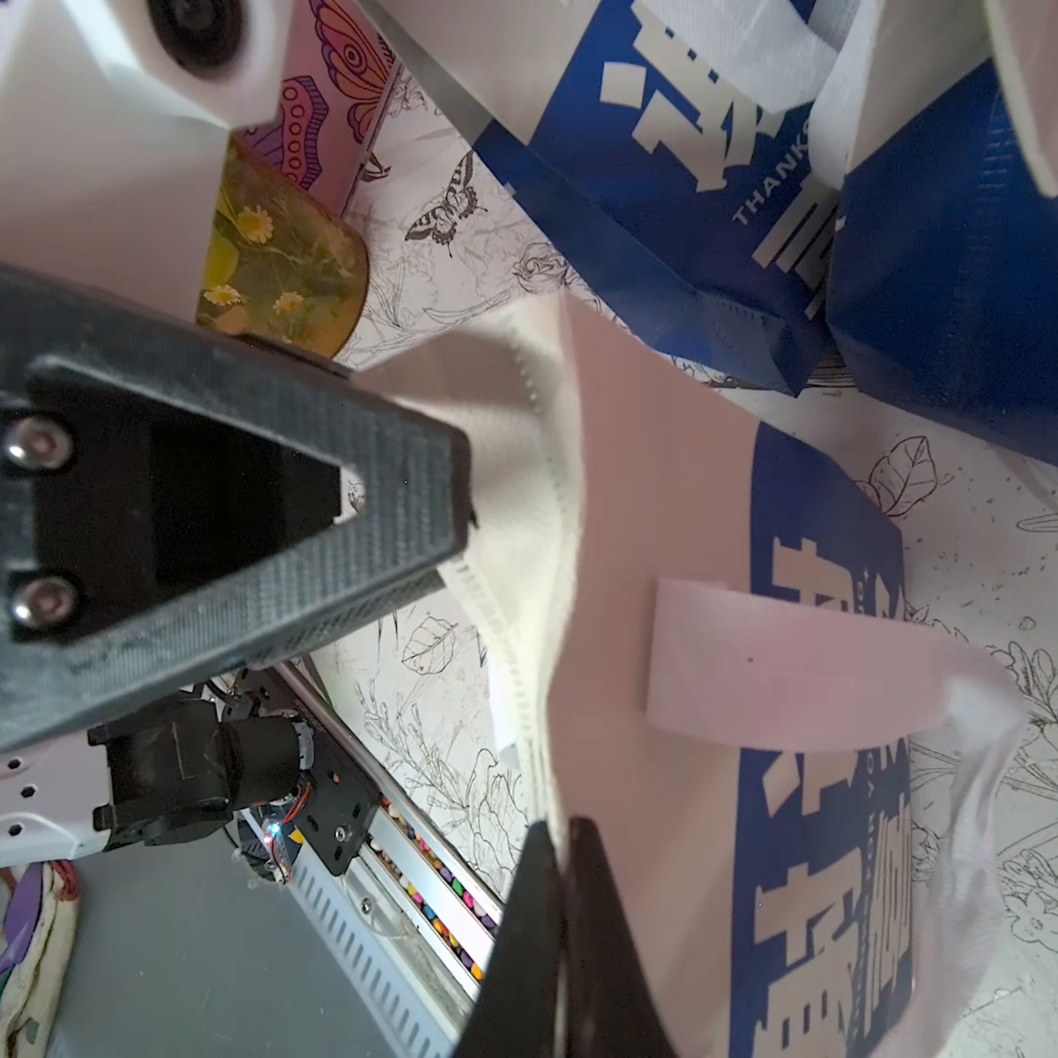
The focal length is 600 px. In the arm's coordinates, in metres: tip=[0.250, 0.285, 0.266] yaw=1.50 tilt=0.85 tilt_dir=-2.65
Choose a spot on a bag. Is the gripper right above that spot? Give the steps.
Bag: at (653, 170)
Spot straight below the gripper: (820, 728)
Offset right in the picture: about -0.015 m
Offset up in the picture: about 0.192 m
Picture right, in the arm's axes = (cos(yaw), sin(yaw)) = (cos(1.50), sin(1.50)) = (0.071, 0.997)
Picture up, in the arm's axes = (-sin(yaw), cos(yaw)) = (-0.997, 0.071)
Move = offset right * picture right + offset up * picture up = -0.015 * (0.071, 0.997) + 0.192 * (-0.997, 0.071) = (-0.192, -0.001) m
Goal = tip + move = (0.250, 0.285) + (-0.192, -0.001) = (0.058, 0.284) m
Distance to move = sqrt((-0.192)^2 + (-0.001)^2) = 0.192 m
Lined up (within 0.02 m)? 0.192 >= 0.02, so no
